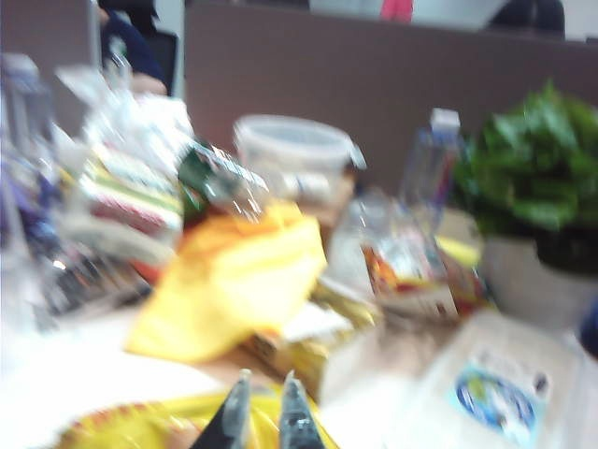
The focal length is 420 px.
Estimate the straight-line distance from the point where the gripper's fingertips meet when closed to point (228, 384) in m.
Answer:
0.317

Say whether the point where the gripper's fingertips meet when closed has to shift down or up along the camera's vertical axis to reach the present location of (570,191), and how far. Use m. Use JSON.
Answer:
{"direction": "up", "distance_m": 0.063}

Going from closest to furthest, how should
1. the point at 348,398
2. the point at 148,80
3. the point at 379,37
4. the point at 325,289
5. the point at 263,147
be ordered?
the point at 348,398
the point at 325,289
the point at 263,147
the point at 379,37
the point at 148,80

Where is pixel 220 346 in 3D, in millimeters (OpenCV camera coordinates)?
(-77, 113, 391)

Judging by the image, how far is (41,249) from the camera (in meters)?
0.536

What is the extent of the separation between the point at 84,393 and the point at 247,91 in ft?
1.796

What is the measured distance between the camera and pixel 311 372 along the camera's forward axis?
1.205 feet

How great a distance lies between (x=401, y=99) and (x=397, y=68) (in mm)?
47

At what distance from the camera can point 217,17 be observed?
0.718m

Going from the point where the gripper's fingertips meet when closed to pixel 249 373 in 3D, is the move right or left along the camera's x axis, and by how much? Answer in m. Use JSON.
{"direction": "left", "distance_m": 0.043}

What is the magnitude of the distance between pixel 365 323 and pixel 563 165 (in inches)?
8.74

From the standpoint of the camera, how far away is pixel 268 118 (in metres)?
0.758

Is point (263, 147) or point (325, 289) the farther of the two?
point (263, 147)

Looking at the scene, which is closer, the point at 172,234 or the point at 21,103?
the point at 172,234

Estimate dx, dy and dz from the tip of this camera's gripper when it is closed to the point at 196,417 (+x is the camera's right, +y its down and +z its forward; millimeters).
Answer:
(-60, 86, 176)

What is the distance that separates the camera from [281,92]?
73.2cm

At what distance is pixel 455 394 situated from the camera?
14.08 inches

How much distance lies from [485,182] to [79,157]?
538 millimetres

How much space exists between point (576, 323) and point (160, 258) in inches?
18.69

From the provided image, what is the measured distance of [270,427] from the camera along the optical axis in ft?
0.923

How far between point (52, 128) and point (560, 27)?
1.270 metres

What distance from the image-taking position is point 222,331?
1.296 ft

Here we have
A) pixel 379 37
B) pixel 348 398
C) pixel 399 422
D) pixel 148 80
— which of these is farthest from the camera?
pixel 148 80

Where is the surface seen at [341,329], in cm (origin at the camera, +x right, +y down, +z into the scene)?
(3.4, 9.7, 38.7)

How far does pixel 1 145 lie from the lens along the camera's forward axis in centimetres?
54.6

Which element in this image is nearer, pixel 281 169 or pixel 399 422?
pixel 399 422

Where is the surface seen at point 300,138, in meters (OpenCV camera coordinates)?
(-0.006, -0.119, 0.601)
